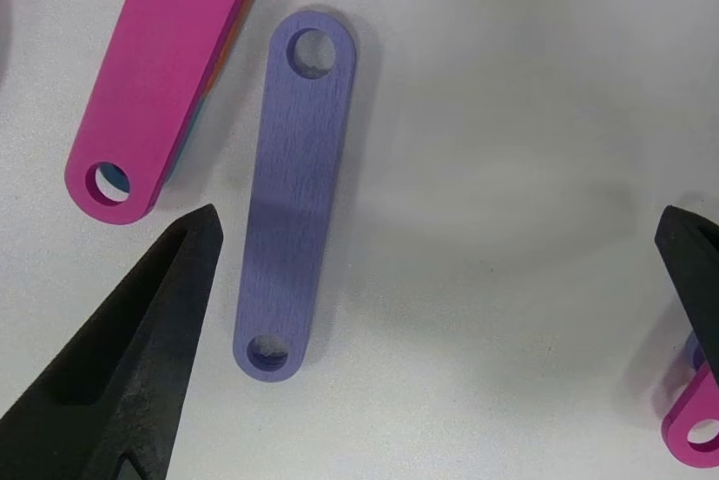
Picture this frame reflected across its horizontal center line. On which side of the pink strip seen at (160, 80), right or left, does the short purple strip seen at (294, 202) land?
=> Right.
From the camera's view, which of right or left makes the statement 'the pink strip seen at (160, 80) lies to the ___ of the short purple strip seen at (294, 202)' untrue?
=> Right.
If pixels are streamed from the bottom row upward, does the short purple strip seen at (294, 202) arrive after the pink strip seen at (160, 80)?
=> No.
